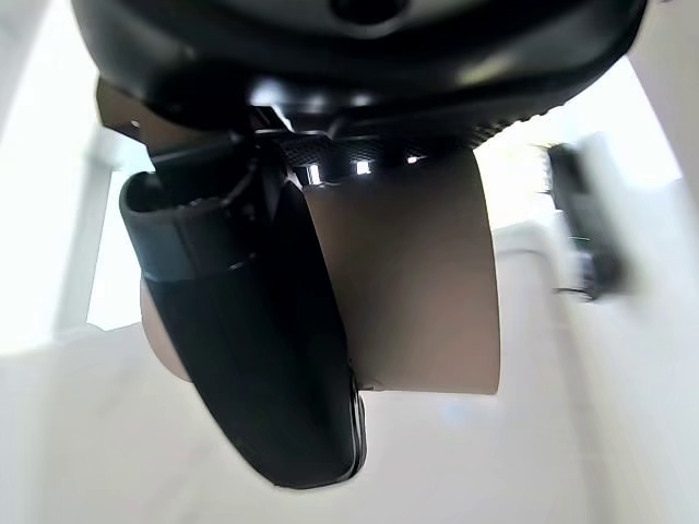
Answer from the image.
Query: depth from camera for the spot at (322, 141)
Result: About 0.077 metres.
Query: Need to know the nearer one: the spot at (367, 377) or the spot at (680, 348).
Result: The spot at (367, 377).
Query: How much is the distance from the spot at (353, 187) to the spot at (680, 348)?
Result: About 0.265 metres.
Query: What distance separates the spot at (322, 141) from the spot at (403, 309)?
Result: About 0.047 metres.
Query: distance camera the spot at (353, 187)
Result: About 0.089 metres.
Query: What's the depth of the spot at (287, 429) in this frame?
Result: About 0.073 metres.
